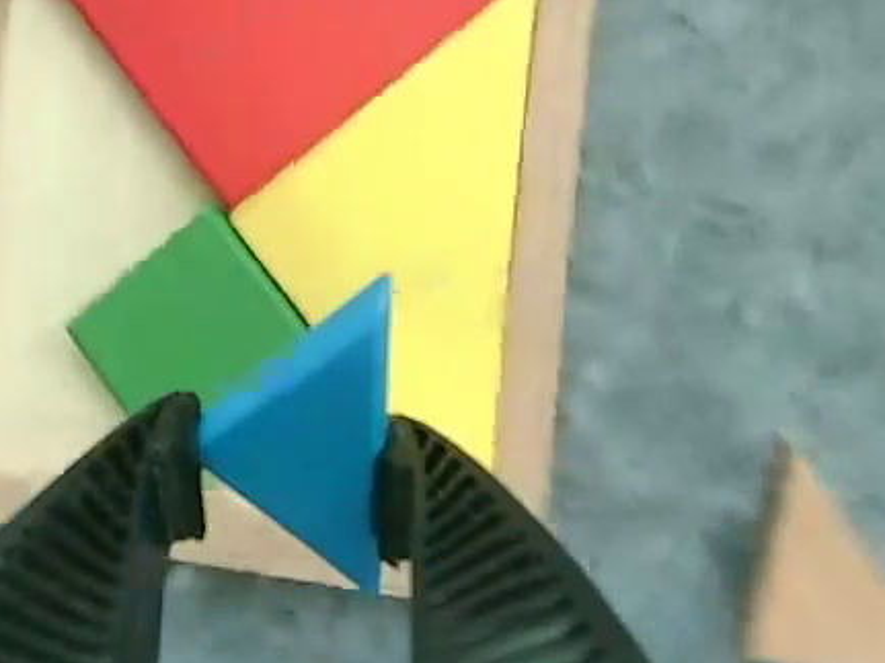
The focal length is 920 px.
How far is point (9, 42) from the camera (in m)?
0.18
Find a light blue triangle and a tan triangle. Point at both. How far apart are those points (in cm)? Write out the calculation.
Light blue triangle: pixel (304, 395), depth ≈ 11.3 cm
Tan triangle: pixel (838, 592), depth ≈ 14.1 cm
Offset in the image plane ≈ 8.7 cm
Depth offset = 14.1 - 11.3 = 2.8 cm
Distance = √(offset in the image plane² + depth offset²) = √(8.7² + 2.8²) = 9.1 cm
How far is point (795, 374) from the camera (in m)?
0.15
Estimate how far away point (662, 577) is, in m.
0.15
